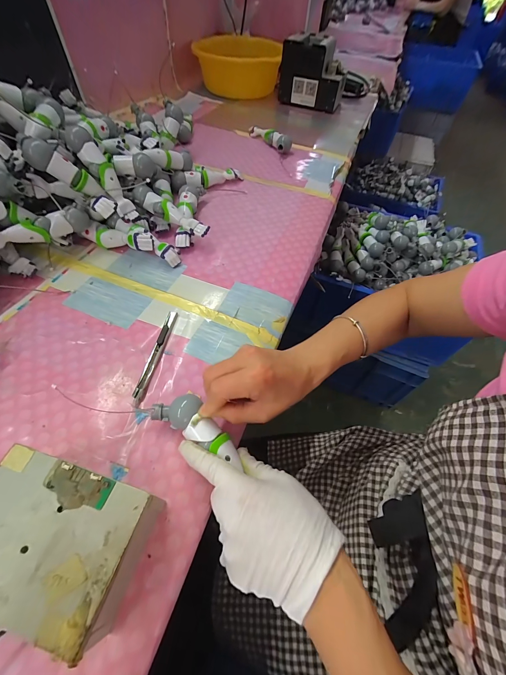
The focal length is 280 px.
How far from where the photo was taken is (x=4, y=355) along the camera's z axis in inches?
13.22

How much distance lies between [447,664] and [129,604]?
0.936 ft

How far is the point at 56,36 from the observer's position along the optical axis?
0.549m

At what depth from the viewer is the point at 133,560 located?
23.2cm

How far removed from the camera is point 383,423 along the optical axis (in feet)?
3.634

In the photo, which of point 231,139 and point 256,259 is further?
point 231,139

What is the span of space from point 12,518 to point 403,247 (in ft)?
2.893

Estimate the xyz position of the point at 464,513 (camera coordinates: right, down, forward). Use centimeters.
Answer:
(15.5, 12.9, 20.6)

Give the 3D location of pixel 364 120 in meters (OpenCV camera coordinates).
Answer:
(0.342, -0.665, 0.864)

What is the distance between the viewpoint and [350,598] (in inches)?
7.37

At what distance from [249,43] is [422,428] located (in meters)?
1.511

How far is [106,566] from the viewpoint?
0.625 ft

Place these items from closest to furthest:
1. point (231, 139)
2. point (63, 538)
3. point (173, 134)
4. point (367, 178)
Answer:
point (63, 538)
point (173, 134)
point (231, 139)
point (367, 178)

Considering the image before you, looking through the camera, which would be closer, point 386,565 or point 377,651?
point 377,651

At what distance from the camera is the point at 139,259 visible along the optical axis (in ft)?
1.484

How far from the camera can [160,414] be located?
0.939ft

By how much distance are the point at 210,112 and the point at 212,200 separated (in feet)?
1.794

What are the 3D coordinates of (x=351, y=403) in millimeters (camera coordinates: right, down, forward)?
(400, 268, 1140)

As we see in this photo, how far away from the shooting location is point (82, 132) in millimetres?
410

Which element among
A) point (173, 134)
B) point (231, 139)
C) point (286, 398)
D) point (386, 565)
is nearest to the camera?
point (286, 398)

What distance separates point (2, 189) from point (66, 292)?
154 millimetres

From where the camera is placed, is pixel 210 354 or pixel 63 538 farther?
pixel 210 354

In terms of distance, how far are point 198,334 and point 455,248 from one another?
2.452 feet
